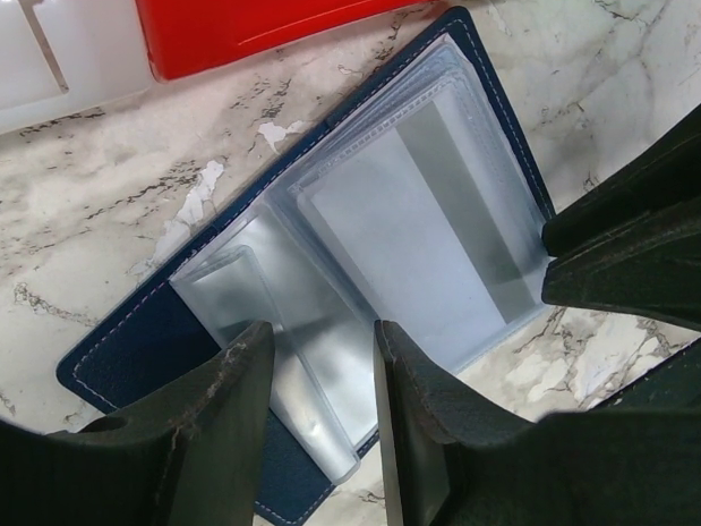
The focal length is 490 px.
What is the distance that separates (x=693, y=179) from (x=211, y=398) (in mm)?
143

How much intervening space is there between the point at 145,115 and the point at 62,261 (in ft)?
0.14

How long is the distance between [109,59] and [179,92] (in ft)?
0.14

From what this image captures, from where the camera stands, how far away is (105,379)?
13.5 cm

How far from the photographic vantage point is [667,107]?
0.23m

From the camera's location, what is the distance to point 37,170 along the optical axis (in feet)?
0.38

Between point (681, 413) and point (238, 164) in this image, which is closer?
point (681, 413)

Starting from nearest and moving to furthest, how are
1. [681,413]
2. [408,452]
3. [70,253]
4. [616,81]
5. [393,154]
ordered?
[681,413] → [408,452] → [70,253] → [393,154] → [616,81]

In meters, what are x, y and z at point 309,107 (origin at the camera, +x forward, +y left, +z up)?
(0.145, 0.012, 0.046)

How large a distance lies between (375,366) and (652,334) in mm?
208

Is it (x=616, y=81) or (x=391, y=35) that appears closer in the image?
(x=391, y=35)

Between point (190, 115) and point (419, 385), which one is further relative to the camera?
point (190, 115)

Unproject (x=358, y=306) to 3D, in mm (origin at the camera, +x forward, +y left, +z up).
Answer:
(162, -3, -14)

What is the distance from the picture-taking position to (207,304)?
0.14 meters

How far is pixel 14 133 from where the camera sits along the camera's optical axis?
113 mm

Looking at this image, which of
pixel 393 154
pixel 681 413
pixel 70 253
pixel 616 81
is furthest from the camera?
pixel 616 81

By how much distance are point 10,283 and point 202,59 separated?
0.244 feet

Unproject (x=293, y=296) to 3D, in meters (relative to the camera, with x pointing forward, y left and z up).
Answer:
(0.152, 0.018, -0.010)

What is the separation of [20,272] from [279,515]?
11.8 cm

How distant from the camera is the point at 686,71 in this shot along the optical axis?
22.8 cm

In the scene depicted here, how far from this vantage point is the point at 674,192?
0.473 feet

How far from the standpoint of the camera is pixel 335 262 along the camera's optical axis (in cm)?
15.3

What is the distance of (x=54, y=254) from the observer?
4.82 inches
